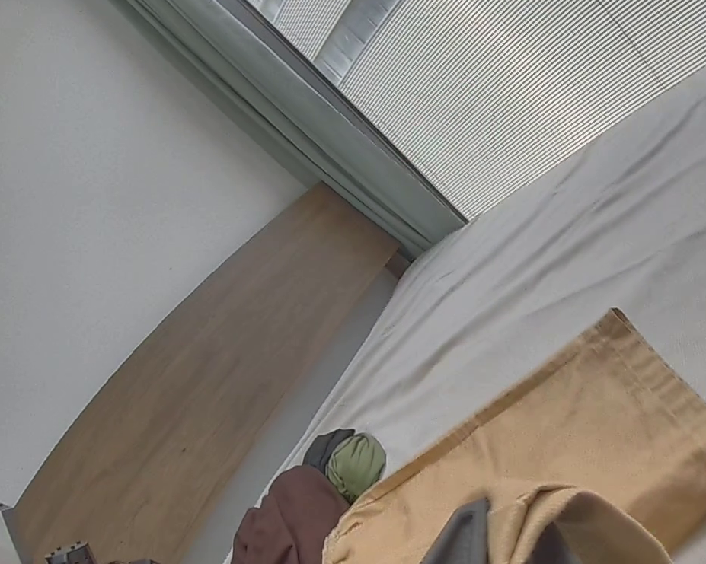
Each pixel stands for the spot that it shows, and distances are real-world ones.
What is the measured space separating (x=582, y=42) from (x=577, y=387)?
988mm

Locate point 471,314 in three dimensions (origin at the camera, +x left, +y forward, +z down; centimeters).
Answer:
(-20.4, 66.7, 5.8)

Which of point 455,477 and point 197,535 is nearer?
point 455,477

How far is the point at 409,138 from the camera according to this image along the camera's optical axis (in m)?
1.32

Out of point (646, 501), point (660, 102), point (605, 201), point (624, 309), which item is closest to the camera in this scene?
point (646, 501)

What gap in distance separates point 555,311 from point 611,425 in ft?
0.73

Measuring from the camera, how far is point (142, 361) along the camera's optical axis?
1.04 metres

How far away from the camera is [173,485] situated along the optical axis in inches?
36.33

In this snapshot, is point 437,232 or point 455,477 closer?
point 455,477

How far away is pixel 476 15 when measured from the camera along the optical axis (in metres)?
0.95

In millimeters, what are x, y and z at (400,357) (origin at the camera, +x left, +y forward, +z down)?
(-96, 822, 158)

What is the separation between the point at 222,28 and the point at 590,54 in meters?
1.19

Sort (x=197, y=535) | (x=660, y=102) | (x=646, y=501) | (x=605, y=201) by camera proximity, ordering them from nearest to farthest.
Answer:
(x=646, y=501), (x=605, y=201), (x=660, y=102), (x=197, y=535)

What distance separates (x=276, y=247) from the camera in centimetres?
133.7

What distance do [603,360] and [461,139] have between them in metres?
1.07

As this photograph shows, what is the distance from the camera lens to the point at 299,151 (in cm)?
144.1

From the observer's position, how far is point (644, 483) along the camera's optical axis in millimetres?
171

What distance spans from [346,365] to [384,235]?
537 mm

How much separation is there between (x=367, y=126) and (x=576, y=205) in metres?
0.92

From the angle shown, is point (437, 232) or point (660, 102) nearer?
point (660, 102)

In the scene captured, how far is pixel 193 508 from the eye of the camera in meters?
0.91

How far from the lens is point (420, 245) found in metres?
1.47

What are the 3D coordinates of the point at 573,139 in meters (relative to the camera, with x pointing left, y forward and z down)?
(-0.621, 1.000, -0.437)
